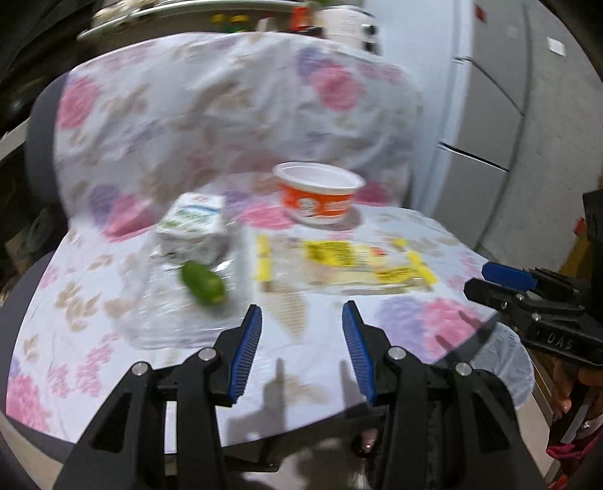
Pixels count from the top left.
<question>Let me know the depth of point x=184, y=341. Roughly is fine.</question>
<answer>It's 172 mm away.</answer>
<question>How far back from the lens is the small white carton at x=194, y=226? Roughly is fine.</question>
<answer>Roughly 255 mm from the viewpoint.</answer>
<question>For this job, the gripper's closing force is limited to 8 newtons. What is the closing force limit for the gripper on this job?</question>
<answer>The closing force limit is 8 newtons.</answer>
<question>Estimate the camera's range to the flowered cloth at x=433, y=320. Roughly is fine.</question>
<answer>Somewhere near 222 mm.</answer>
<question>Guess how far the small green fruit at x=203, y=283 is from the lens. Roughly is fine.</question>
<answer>Its depth is about 189 mm.</answer>
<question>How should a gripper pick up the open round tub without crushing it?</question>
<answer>Grip its sides gently</answer>
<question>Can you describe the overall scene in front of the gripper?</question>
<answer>A chair or seat draped in cloth holds a few items, including a tub, a small box, a green vegetable or fruit and some clear plastic packaging. Black gripper fingers with blue pads reach in from the bottom, and another gripper is visible at the right. A refrigerator and a grey wall stand in the background.</answer>
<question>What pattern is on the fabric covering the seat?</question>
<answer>Pink and purple flowers</answer>
